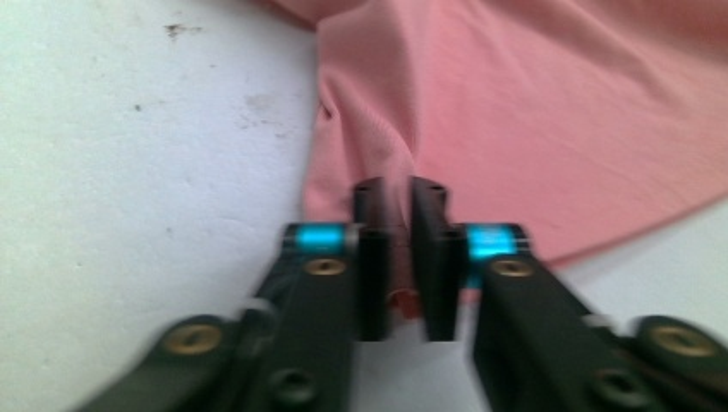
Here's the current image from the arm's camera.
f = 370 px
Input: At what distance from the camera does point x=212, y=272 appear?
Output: ~10.3 centimetres
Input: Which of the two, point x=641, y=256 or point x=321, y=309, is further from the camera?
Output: point x=641, y=256
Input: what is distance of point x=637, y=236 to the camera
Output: ~13.8 centimetres
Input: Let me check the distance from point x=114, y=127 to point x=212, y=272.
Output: ~6.1 centimetres
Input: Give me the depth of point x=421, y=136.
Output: ~13.3 centimetres
